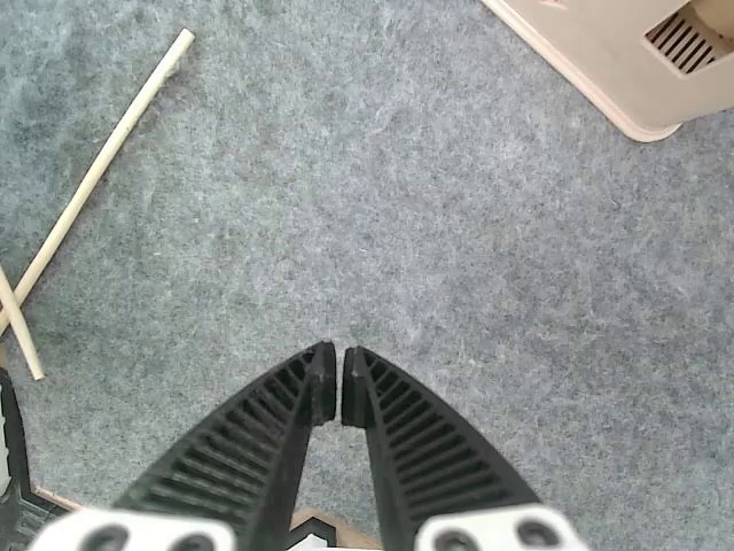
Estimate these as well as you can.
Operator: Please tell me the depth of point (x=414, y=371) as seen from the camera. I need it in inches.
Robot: 10.1in
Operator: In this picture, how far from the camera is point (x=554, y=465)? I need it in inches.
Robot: 10.3in
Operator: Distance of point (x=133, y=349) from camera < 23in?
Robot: yep
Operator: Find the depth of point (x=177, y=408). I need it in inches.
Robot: 10.0in
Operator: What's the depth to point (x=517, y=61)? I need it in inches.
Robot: 9.8in
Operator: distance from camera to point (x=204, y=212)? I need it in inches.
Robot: 9.8in
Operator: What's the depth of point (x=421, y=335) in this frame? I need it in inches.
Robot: 10.0in
